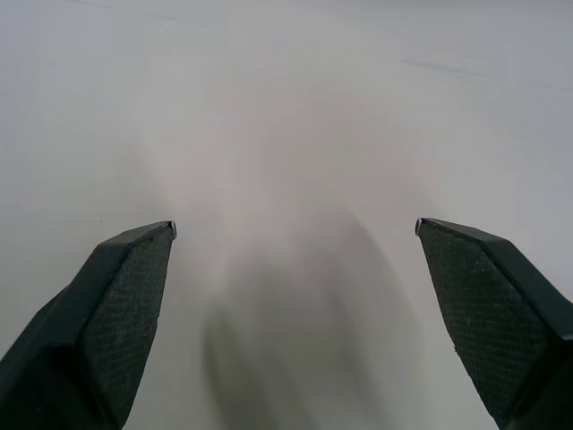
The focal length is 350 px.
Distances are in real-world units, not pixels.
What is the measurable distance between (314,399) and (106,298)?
0.068 m

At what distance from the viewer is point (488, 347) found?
0.068 meters

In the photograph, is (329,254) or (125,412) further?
(329,254)

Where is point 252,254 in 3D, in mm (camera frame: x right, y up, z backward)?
(-11, -14, -129)

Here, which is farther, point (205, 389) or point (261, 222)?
point (261, 222)

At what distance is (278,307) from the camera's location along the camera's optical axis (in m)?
0.117

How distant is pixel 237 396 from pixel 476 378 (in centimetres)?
6.3

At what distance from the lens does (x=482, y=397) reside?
7.0 cm

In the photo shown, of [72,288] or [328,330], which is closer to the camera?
[72,288]

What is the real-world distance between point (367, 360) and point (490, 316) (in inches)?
1.84

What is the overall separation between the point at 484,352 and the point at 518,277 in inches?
0.69

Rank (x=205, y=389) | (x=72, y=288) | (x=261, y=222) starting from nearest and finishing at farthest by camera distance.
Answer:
(x=72, y=288), (x=205, y=389), (x=261, y=222)

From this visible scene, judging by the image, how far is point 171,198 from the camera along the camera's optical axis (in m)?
0.143

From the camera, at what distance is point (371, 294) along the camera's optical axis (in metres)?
0.119

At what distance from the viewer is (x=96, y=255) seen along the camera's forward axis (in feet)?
0.229

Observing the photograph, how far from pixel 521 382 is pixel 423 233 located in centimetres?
4.6

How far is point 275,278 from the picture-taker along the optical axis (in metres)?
0.124

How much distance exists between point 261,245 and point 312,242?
0.019 metres

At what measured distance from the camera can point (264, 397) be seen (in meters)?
0.101

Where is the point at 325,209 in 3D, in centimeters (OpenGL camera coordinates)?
(1.8, 0.3, -14.5)

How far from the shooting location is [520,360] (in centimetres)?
6.0

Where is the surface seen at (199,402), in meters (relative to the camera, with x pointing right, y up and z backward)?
(-0.023, -0.053, -0.099)

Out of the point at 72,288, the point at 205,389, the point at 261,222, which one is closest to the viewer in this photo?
the point at 72,288
